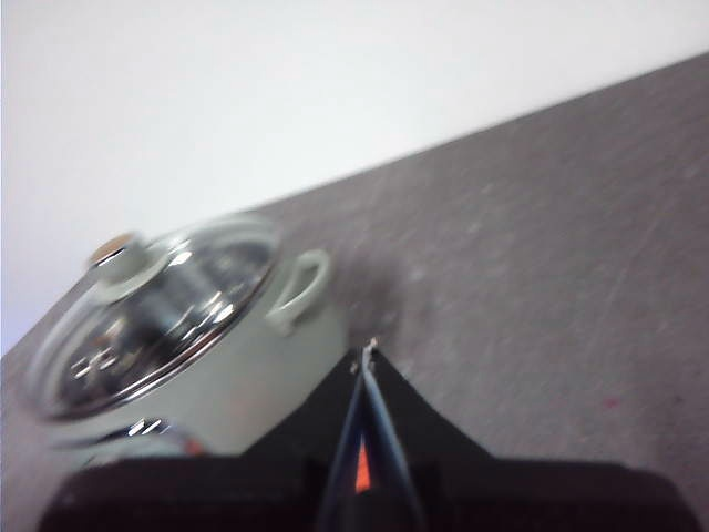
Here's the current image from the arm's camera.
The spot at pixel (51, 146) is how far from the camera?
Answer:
The spot at pixel (51, 146) has a depth from the camera of 93 centimeters.
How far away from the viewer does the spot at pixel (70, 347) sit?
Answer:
Relative to the camera, the spot at pixel (70, 347) sits at a depth of 46 centimeters.
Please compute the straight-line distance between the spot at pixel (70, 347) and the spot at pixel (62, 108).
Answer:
distance from the spot at pixel (70, 347) to the spot at pixel (62, 108) is roughly 60 centimeters
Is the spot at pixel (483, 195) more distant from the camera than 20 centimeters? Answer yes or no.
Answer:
yes
